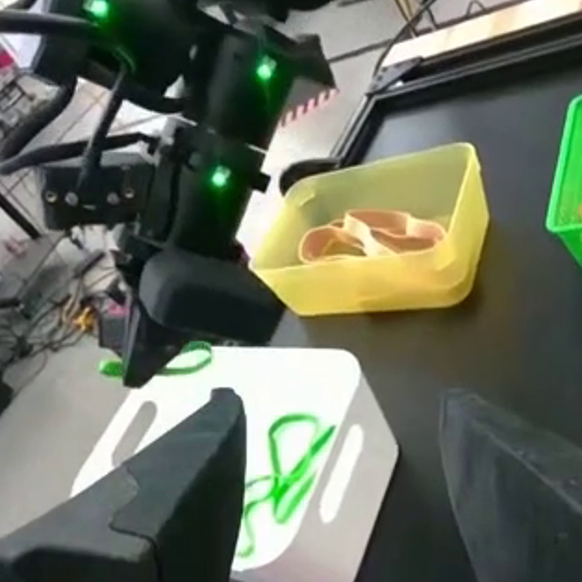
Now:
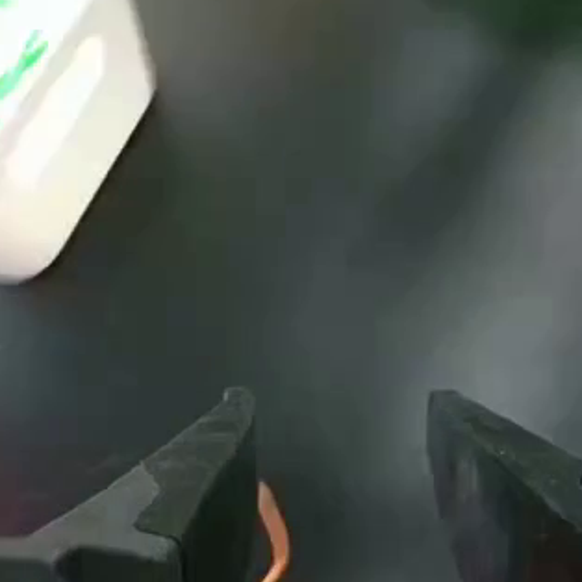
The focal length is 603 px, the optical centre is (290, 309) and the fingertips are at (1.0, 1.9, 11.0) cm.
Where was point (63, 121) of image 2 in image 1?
[346, 478]
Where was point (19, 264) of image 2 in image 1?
out of view
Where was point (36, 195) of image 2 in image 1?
[335, 533]
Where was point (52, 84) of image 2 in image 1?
[339, 455]
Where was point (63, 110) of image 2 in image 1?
[345, 471]
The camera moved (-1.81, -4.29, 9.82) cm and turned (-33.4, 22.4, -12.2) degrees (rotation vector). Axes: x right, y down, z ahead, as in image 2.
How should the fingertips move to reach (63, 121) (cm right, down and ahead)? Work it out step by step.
Same point in image 1: (346, 478)
Lens distortion: small
With the camera's turn undone = (346, 478) rotated by (33.4, -22.4, 12.2) degrees = (99, 94)
Disparity in x = 99 − 63 = 36 px
Pixels from centre = 99 − 290 = -191 px
Depth = (focal length × move right − pixels from centre × move ahead) ÷ disparity = (603 × (-1.81) − (-191) × 9.82) ÷ 36 = (-1091.43 − (-1875.62)) ÷ 36 = 784.19 ÷ 36 = 21.8 cm
Right of the camera = (x − centre x) × depth ÷ focal length = (63 − 290) × 21.8 ÷ 603 = -8.2 cm
Down from the camera = (y − centre y) × depth ÷ focal length = (121 − 309) × 21.8 ÷ 603 = -6.8 cm
From the fingertips = (right, down, depth) − fingertips = (-8.2, -6.8, 21.8) − (1.0, 1.9, 11.0) = (-9.2, -8.7, 10.8) cm
Is that point where the fingertips would close? no
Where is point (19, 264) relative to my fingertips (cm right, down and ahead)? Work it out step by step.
Same point in image 1: out of view, so can't triangulate
Depth by eye ≈ 24.7 cm
Right of the camera = (x − centre x) × depth ÷ focal length = (19 − 290) × 24.7 ÷ 603 = -11.1 cm
Down from the camera = (y − centre y) × depth ÷ focal length = (264 − 309) × 24.7 ÷ 603 = -1.8 cm
From the fingertips = (right, down, depth) − fingertips = (-11.1, -1.8, 24.7) − (1.0, 1.9, 11.0) = (-12.1, -3.7, 13.7) cm
Is that point where the fingertips would close? no
